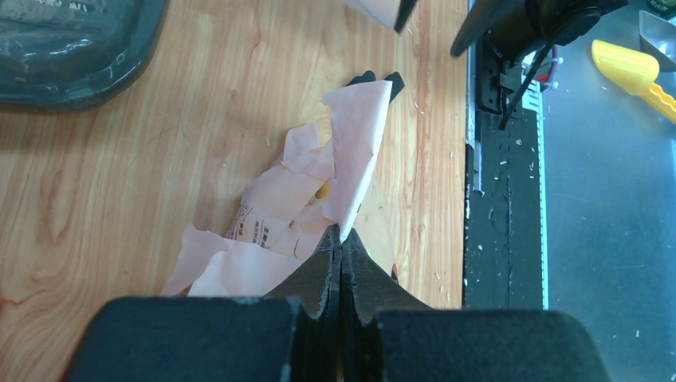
which farther point (641, 243) vs point (96, 72) = point (641, 243)
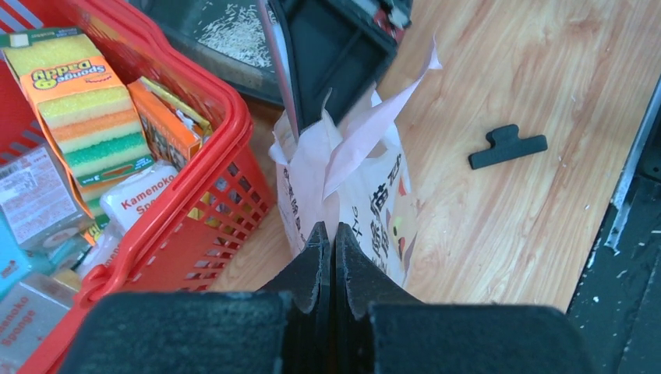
which farther point (363, 198) vs point (431, 155) = point (431, 155)
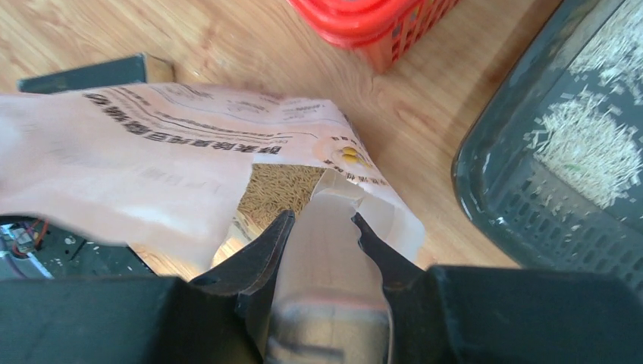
which farther point (291, 43) vs point (86, 145) = point (291, 43)
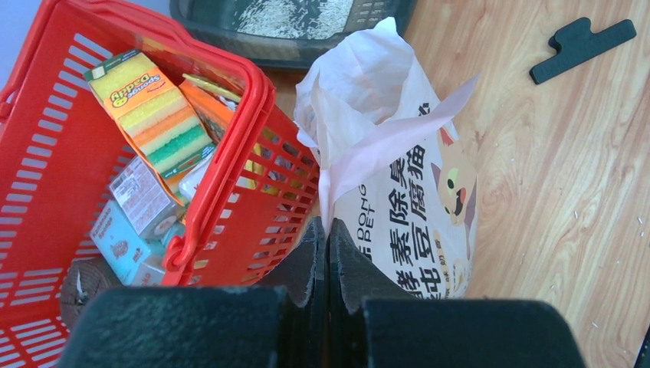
which farther point (580, 170) vs point (195, 227) = point (580, 170)
